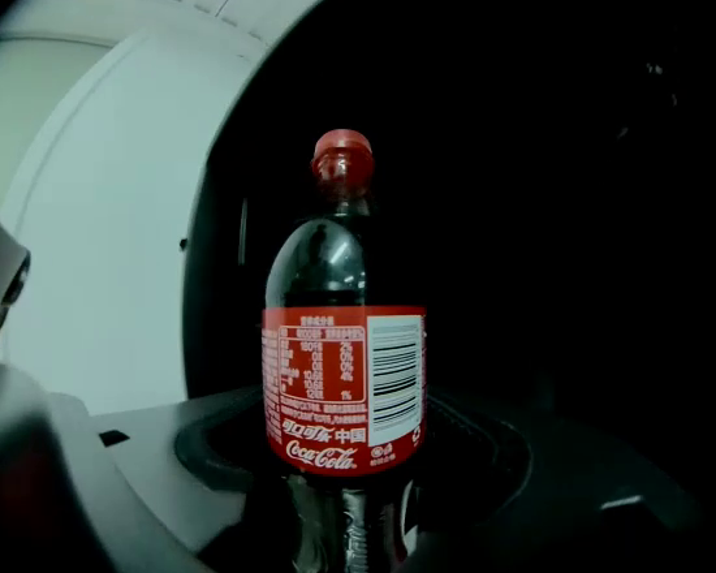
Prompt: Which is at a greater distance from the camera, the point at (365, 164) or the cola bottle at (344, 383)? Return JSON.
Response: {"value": "point at (365, 164)"}

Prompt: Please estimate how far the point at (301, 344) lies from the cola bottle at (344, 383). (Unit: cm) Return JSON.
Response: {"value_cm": 1.7}

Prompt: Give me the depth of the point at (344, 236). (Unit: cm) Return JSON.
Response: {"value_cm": 6.8}

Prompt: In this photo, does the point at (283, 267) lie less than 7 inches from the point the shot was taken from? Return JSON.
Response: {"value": true}

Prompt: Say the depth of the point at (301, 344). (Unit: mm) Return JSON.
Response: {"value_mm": 56}

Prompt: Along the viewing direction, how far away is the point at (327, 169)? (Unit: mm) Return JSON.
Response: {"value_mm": 81}

